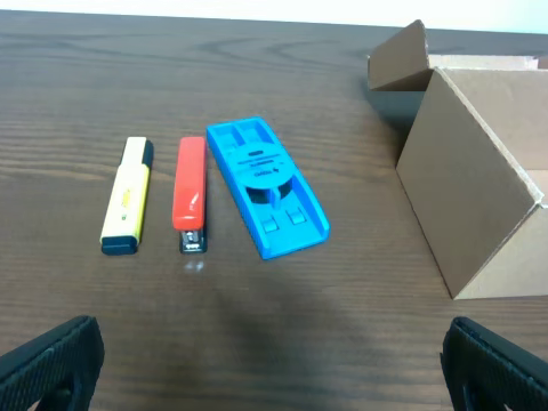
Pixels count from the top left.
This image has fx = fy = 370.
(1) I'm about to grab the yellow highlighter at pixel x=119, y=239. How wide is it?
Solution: 26 mm, roughly.
